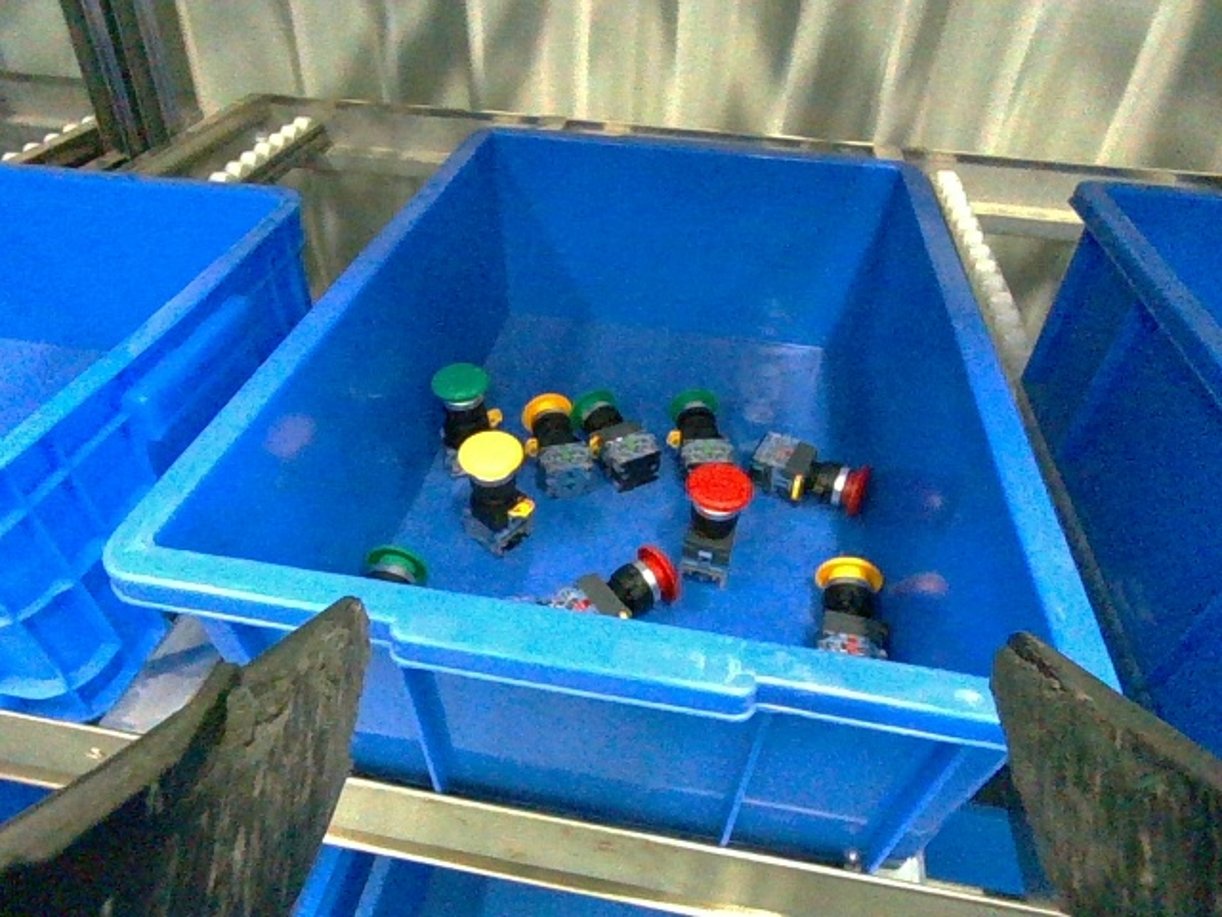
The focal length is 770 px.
To make the yellow button at <489, 455> bump the red button at <718, 491> by a sideways shove, should the shove go rightward or leftward, as the camera sees it?
A. leftward B. rightward
Answer: B
Scanning the image right to left, which of the yellow button at <489, 455> or the red button at <718, 491> would the arm reach last?
A. the red button B. the yellow button
Answer: B
